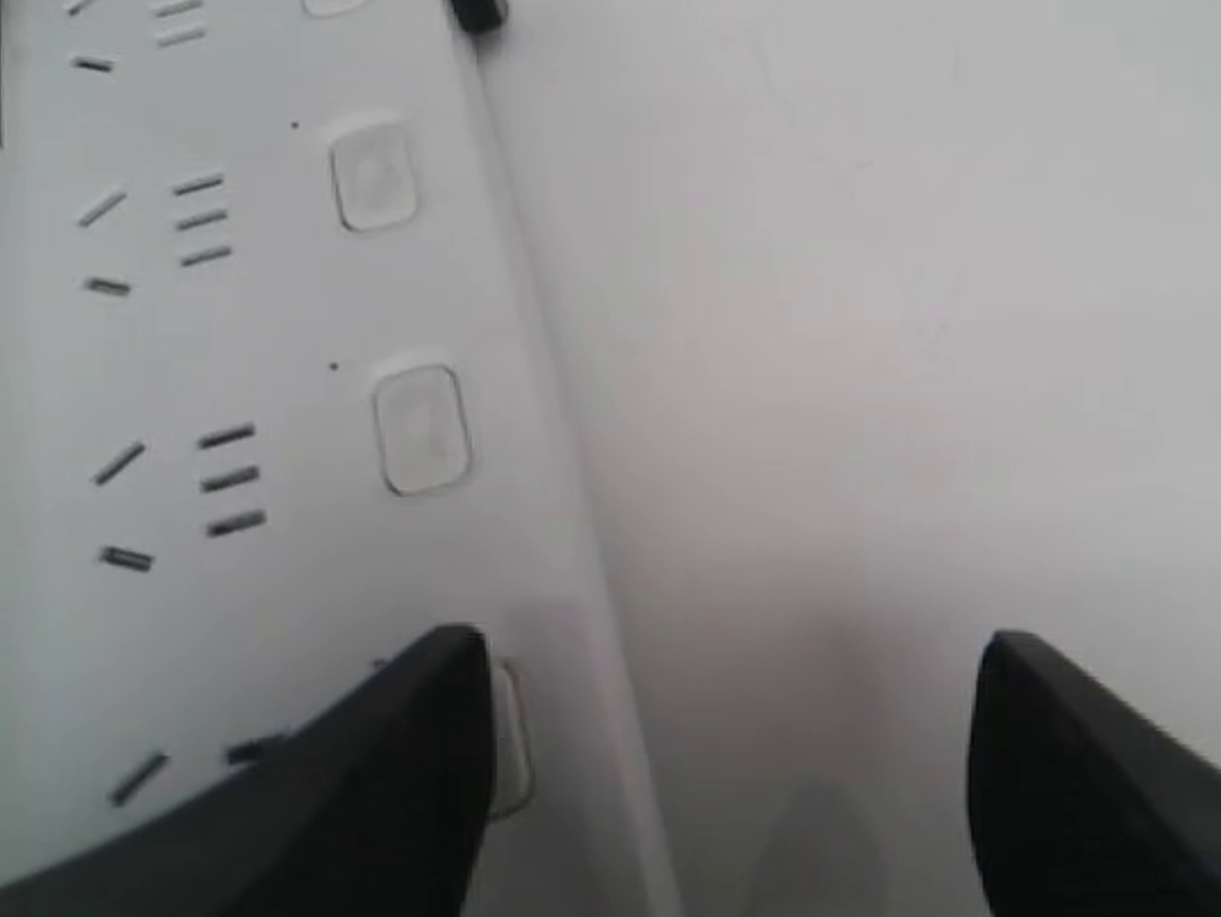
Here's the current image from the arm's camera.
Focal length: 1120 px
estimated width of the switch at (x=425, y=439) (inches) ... 0.4
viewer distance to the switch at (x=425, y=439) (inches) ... 5.8
